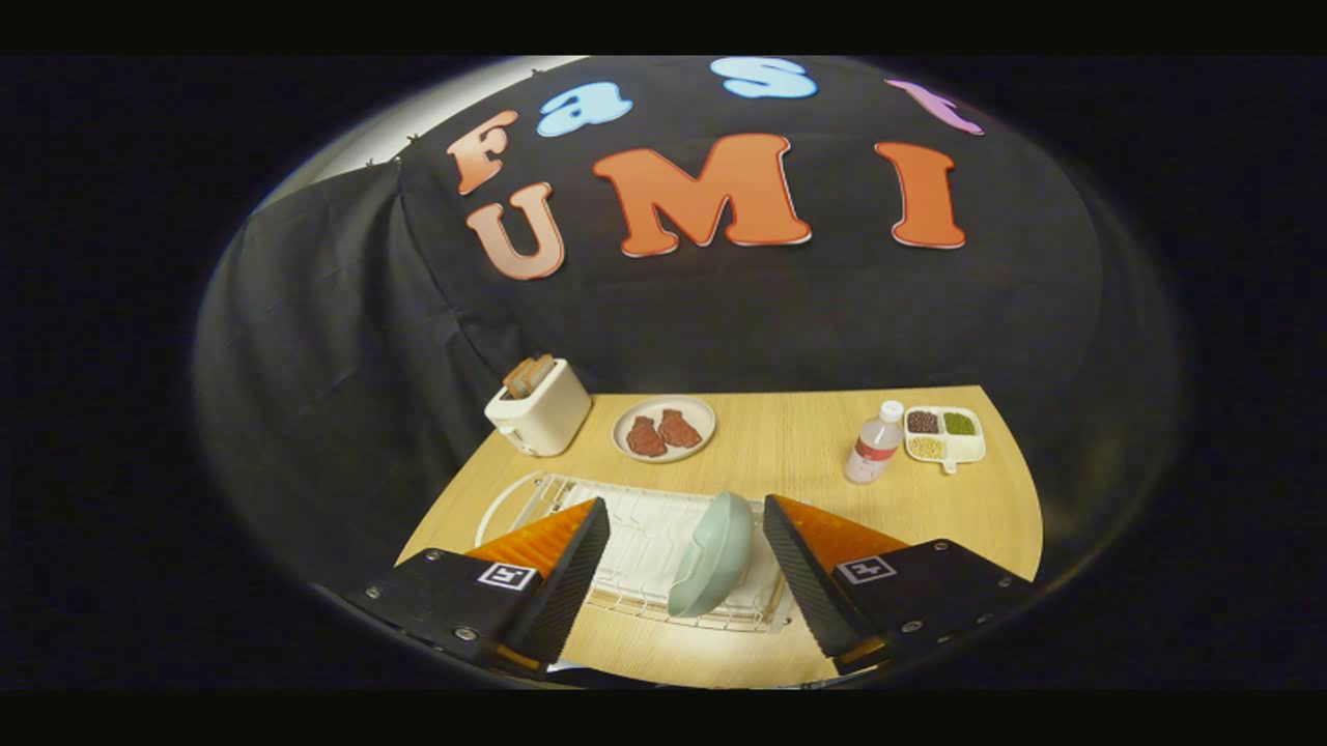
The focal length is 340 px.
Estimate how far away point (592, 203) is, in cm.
54.5
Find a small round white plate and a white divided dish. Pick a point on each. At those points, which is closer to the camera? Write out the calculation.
Small round white plate: pixel (698, 415), depth ≈ 65.3 cm
White divided dish: pixel (956, 443), depth ≈ 42.5 cm
Compare the depths: 42.5 < 65.3
Answer: white divided dish
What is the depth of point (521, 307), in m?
0.786
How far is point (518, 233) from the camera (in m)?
0.627
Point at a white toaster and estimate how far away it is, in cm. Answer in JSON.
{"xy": [541, 418], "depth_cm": 59.9}
